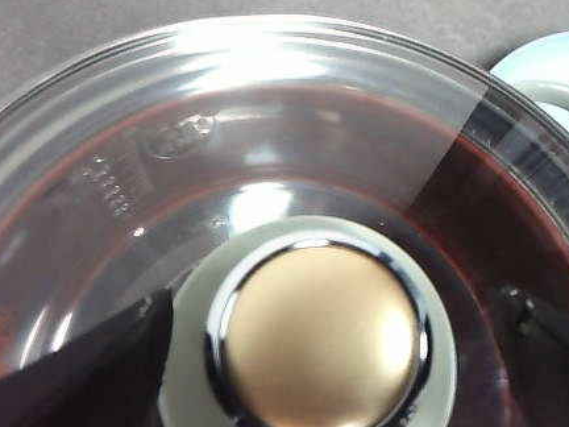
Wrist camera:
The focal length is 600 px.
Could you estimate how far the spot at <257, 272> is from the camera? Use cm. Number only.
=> 12.4
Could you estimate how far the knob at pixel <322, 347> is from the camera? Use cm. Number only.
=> 11.8
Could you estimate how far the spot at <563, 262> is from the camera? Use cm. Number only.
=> 19.7
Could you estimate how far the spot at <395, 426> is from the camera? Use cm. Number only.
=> 11.7
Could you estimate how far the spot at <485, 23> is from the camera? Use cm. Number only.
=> 39.2
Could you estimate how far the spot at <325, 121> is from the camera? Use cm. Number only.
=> 22.0
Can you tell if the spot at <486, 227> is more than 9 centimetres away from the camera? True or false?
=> True
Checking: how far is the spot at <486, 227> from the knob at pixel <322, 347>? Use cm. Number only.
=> 11.8
